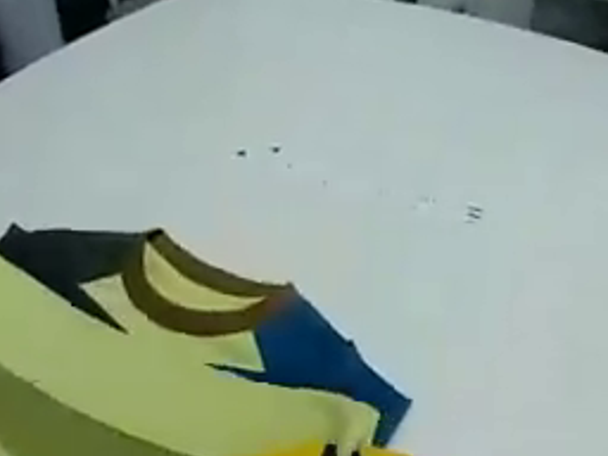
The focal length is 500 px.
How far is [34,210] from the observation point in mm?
427

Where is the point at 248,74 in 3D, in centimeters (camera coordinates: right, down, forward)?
(-7.4, -19.9, 63.0)

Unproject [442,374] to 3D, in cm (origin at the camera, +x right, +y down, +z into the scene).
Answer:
(8.8, 9.4, 30.2)

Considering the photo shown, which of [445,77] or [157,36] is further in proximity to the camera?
[157,36]

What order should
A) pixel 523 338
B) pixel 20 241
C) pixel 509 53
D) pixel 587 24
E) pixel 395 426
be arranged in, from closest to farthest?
pixel 395 426, pixel 523 338, pixel 20 241, pixel 509 53, pixel 587 24

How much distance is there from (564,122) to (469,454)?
0.45 metres

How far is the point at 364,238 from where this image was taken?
0.40 metres

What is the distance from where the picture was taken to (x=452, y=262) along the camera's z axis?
376 mm

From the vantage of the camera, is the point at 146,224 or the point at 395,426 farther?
the point at 146,224

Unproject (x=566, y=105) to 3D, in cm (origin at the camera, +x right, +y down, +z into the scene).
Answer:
(34.7, -16.2, 58.7)

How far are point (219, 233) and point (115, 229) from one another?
9.3 centimetres

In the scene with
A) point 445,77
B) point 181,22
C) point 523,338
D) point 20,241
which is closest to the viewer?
point 523,338

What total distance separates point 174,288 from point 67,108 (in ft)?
1.21

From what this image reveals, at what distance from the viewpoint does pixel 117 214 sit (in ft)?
1.38

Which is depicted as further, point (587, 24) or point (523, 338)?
point (587, 24)

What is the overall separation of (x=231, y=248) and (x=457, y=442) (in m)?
0.22

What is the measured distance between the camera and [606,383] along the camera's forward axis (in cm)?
28.5

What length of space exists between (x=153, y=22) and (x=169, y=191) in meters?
0.53

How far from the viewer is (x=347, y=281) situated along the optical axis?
36.4 cm

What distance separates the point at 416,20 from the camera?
821 millimetres

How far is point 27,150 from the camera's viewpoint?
506mm

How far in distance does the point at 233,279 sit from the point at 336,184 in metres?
0.14

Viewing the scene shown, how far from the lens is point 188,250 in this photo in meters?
0.39
